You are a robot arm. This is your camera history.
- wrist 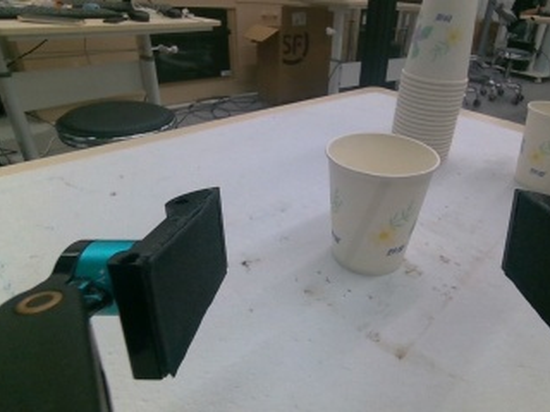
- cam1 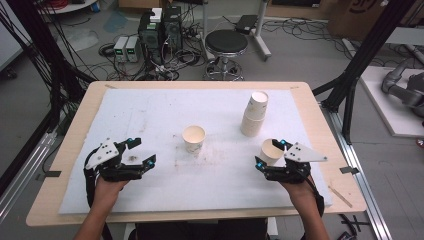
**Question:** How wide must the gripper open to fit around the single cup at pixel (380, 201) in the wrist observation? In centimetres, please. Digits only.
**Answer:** 5.8

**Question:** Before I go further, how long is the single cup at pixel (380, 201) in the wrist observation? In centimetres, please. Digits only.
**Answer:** 9.8

